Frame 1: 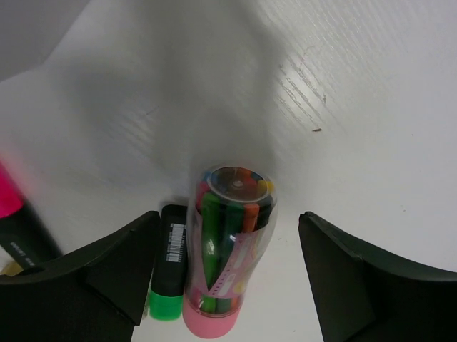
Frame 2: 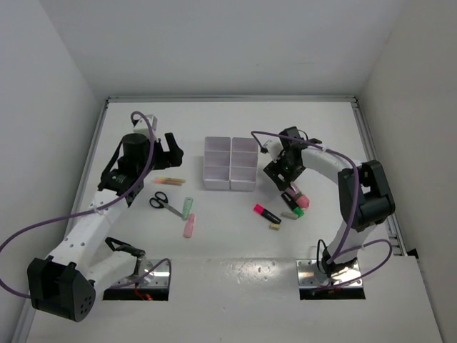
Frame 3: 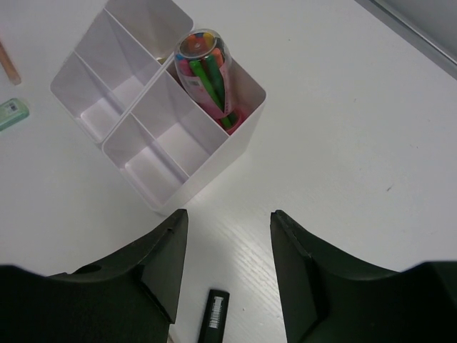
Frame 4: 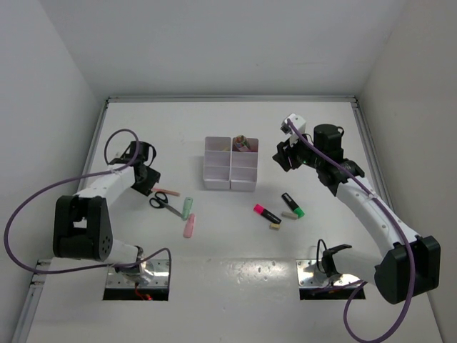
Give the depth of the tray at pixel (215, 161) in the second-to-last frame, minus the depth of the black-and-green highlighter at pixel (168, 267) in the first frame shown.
0.094 m

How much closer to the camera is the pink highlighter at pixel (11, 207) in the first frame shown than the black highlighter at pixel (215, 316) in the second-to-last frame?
0.151 m

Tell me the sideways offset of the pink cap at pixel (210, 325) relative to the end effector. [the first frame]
Left: 0.013 m

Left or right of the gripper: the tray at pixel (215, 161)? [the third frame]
Left

